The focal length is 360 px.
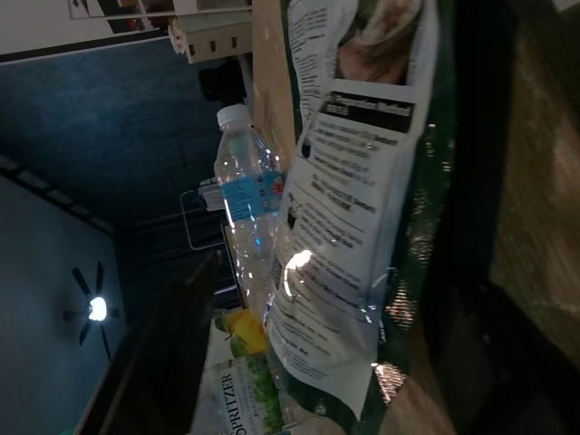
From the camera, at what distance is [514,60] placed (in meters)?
0.072

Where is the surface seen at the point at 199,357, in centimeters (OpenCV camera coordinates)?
(-2.2, 3.3, 8.6)

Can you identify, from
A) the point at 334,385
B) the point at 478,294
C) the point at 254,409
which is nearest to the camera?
the point at 478,294

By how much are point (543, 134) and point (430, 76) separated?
1.01 inches

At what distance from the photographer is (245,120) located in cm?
34.2

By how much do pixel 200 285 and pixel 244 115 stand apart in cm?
28.2

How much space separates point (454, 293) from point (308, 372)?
5.8 centimetres

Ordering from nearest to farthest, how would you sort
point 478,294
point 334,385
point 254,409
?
point 478,294
point 334,385
point 254,409

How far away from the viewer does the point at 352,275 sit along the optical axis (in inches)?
3.57

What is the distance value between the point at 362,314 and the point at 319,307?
0.057ft

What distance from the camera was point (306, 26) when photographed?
0.133m

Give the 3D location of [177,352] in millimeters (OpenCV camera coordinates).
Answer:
(-22, 26, 71)

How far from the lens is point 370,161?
3.32 inches

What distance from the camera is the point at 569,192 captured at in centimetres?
7.0

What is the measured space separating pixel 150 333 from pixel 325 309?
5.1 cm

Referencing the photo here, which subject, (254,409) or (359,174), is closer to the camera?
(359,174)

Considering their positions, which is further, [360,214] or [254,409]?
[254,409]

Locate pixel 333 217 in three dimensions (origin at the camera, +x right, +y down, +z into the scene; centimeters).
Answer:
(1.2, 0.0, 9.7)

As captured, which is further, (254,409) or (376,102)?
(254,409)

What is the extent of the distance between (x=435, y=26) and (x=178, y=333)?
78 millimetres

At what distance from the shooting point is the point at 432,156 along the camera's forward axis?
0.074 m

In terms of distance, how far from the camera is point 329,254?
0.098 metres

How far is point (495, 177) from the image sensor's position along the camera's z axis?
8.1 cm
